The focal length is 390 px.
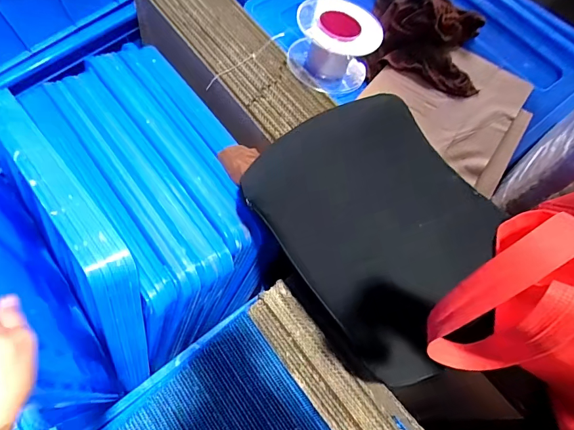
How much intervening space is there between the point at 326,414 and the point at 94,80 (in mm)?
708

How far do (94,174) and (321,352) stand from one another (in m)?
0.47

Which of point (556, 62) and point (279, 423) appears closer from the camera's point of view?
point (279, 423)

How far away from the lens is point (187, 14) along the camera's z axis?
30.27 inches

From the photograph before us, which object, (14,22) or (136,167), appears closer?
(136,167)

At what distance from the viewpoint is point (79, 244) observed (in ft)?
1.83

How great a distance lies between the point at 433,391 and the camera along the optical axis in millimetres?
654

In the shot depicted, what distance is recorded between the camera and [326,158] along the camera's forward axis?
62.4cm

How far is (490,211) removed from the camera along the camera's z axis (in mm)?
504

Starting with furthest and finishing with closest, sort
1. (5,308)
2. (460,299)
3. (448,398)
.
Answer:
1. (448,398)
2. (5,308)
3. (460,299)

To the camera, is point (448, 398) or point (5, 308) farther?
point (448, 398)

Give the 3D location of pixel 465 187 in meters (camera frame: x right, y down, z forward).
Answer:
(0.241, -0.037, 0.523)

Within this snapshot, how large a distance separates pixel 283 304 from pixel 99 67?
0.57 metres

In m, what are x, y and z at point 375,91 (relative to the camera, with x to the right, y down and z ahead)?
(0.155, -0.216, 0.678)

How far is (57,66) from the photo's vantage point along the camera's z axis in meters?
0.82

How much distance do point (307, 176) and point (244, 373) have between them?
1.050 ft

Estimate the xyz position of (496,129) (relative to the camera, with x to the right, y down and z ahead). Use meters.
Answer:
(0.370, -0.151, 0.680)

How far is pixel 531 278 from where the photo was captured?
0.736ft

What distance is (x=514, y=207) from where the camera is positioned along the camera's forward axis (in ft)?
1.75

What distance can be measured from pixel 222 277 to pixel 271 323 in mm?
111

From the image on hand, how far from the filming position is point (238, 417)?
0.57 meters

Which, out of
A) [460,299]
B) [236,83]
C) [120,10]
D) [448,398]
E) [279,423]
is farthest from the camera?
[120,10]

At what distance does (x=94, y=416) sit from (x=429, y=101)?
2.737ft
